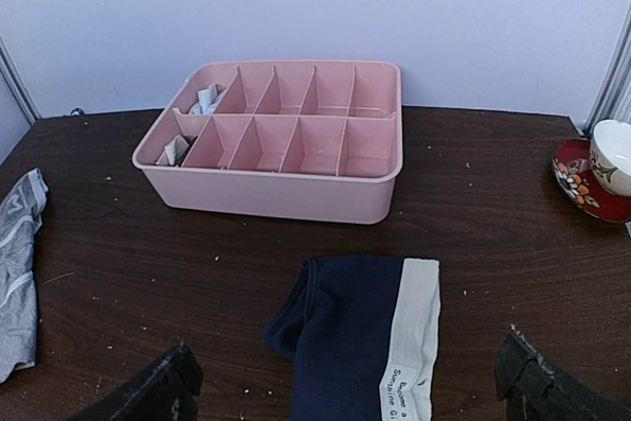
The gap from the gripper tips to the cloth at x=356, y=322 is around 21 cm.
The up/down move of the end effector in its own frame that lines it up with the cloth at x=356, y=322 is 14 cm down.
